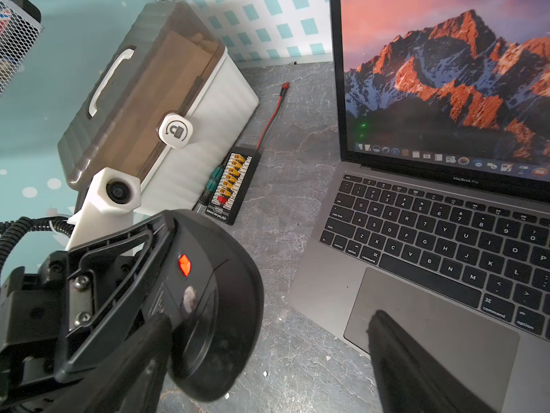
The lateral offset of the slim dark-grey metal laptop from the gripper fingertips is 21.0cm to the right.
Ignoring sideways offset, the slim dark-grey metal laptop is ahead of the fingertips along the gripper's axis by 15.5cm.
